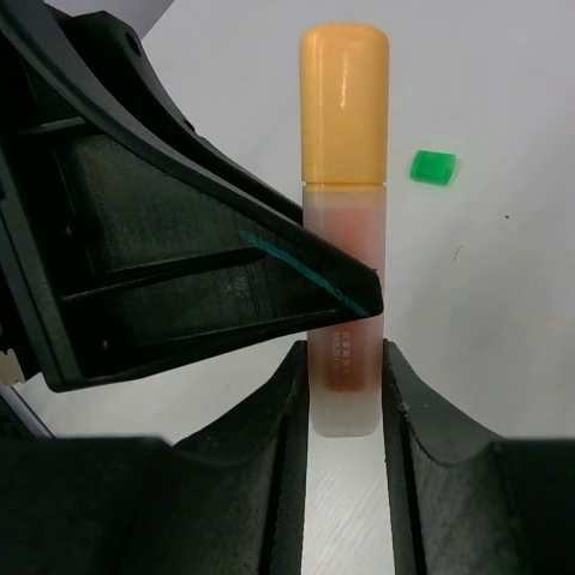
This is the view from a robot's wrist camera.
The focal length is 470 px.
If a spotlight sweeping sideways lit the bright green cap located at x=432, y=167 first and then the orange cap located at x=345, y=57, which way was it moving, left or right? Return JSON.
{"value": "left"}

If a visual-servo error is the bright green cap located at x=432, y=167's pixel position minus the orange cap located at x=345, y=57's, does the x part of that error point right or left? Return JSON.
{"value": "right"}

